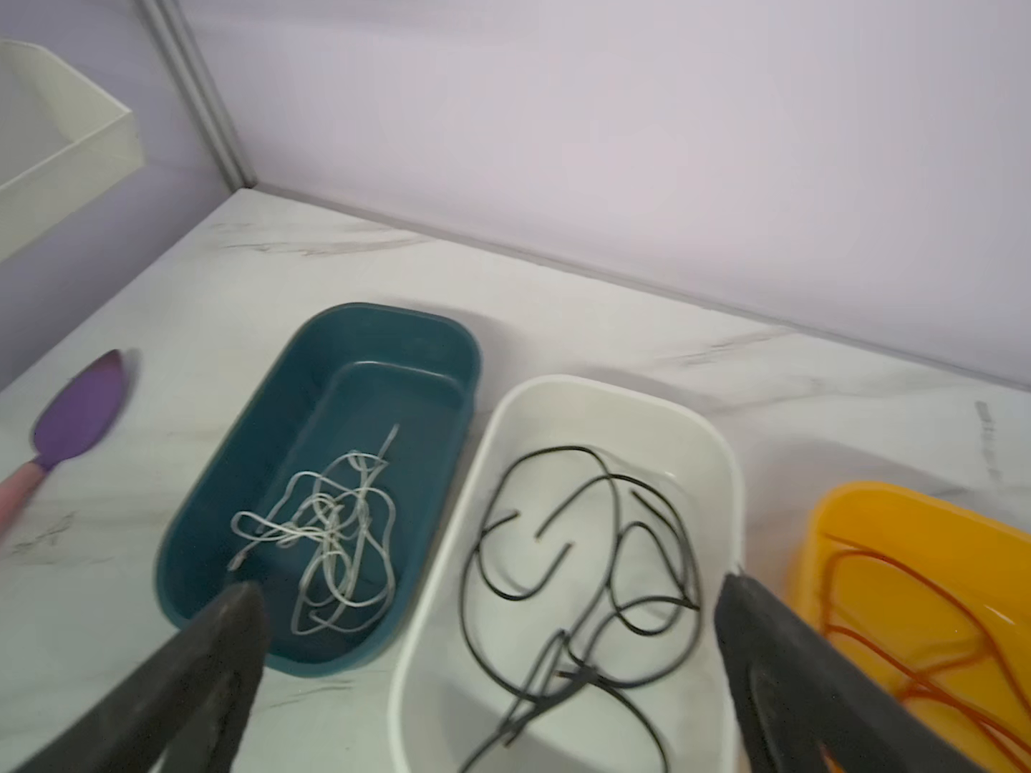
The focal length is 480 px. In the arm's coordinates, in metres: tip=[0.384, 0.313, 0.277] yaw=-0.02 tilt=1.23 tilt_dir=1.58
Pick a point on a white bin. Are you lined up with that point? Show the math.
White bin: at (728, 480)
Spot straight below the gripper: (519, 743)
Error right in the image ≈ 0.140 m
Error up in the image ≈ 0.115 m
Image right, in the arm's axes = (cos(yaw), sin(yaw)) = (cos(-0.02), sin(-0.02)) = (1.000, -0.020)
Image up, in the arm's axes = (-sin(yaw), cos(yaw)) = (0.020, 1.000)
Move = error right * image right + error up * image up = 0.140 * (1.000, -0.020) + 0.115 * (0.020, 1.000) = (0.142, 0.112) m
New position = tip + move = (0.384, 0.313) + (0.142, 0.112) = (0.526, 0.425) m
Length of the move = sqrt(0.142^2 + 0.112^2) = 0.181 m
Lined up (within 0.02 m)? 0.181 >= 0.02, so no
